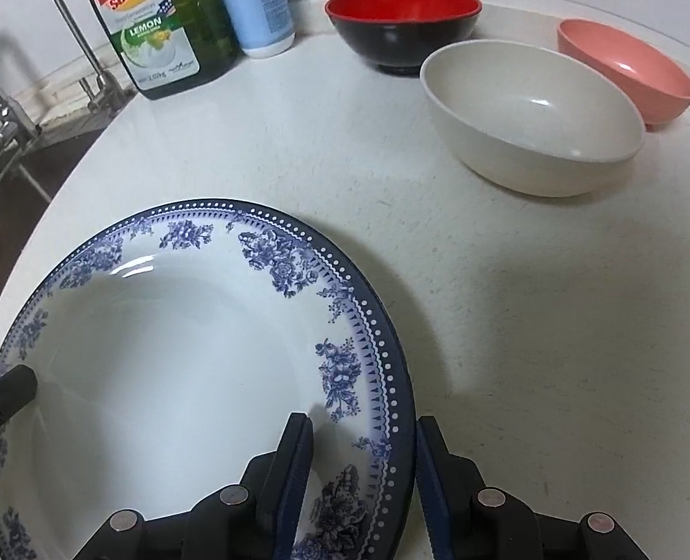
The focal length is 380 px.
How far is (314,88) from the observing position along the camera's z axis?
0.27 metres

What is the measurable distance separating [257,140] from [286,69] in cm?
11.0

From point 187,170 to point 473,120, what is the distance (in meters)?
0.20

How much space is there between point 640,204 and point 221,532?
10.19 inches

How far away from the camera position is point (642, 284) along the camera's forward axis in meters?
0.15

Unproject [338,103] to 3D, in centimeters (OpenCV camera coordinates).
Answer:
(-0.6, -13.0, 25.6)

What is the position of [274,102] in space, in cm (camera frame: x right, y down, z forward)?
(-5.6, -14.2, 27.2)

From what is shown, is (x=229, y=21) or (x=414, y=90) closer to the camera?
(x=414, y=90)

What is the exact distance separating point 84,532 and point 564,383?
217 millimetres

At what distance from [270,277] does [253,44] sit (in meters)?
0.29

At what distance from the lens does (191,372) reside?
5.72 inches

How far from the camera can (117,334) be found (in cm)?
15.4

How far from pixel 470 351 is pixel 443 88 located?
0.487ft

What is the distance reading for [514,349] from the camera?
5.76 inches

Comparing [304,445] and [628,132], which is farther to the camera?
[628,132]

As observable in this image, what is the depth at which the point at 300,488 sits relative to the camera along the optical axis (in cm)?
8.7

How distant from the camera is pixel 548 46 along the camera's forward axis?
0.28 m

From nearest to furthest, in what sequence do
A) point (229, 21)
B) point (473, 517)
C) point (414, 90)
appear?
point (473, 517) < point (414, 90) < point (229, 21)

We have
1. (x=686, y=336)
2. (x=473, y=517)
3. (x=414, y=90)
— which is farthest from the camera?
(x=414, y=90)

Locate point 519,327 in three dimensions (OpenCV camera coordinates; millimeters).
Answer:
(76, 20, 151)

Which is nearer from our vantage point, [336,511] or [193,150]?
[336,511]

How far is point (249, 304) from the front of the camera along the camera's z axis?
150 millimetres

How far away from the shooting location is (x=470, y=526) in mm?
65
